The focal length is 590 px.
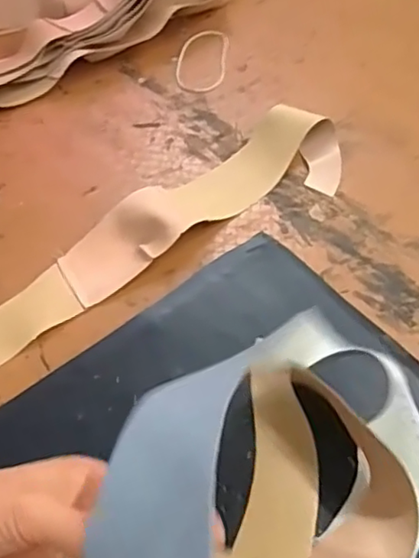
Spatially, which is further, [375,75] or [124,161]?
[375,75]

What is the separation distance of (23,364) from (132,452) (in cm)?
18.2

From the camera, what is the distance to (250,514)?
0.336 metres

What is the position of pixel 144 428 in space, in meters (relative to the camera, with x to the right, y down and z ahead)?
(-0.030, 0.069, 0.265)

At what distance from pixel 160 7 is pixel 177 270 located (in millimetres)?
287

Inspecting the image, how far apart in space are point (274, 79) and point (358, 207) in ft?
0.558

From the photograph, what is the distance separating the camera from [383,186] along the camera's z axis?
1.666 ft

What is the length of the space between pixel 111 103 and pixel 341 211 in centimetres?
23.8

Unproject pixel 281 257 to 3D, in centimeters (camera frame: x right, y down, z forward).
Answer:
(5.2, -1.5, 44.1)

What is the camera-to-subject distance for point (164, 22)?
1.960ft

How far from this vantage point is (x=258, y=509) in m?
0.337

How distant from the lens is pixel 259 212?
1.603 feet

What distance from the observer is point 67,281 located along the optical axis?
44.7 centimetres

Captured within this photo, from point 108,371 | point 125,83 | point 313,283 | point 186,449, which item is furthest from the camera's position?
point 125,83

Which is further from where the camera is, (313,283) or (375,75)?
(375,75)

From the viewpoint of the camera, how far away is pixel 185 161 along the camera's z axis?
519 millimetres

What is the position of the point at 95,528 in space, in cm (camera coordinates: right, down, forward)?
(-4.7, 10.2, 23.4)

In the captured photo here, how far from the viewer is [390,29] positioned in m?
0.618

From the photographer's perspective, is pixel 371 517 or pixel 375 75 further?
pixel 375 75

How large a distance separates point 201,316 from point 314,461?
0.408 ft

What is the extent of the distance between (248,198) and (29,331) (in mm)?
206

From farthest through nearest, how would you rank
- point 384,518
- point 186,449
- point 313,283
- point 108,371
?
point 313,283
point 108,371
point 384,518
point 186,449

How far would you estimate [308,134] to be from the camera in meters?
0.523
